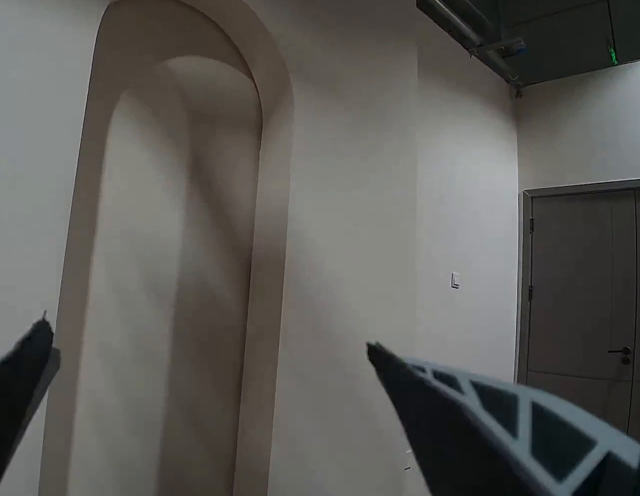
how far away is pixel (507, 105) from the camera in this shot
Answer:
approx. 398.5 cm
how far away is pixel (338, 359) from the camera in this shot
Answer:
approx. 191.9 cm
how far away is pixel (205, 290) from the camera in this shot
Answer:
approx. 169.6 cm
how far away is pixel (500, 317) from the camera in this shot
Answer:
approx. 363.6 cm
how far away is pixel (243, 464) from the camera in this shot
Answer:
approx. 171.6 cm
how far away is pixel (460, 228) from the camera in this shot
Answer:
approx. 322.1 cm
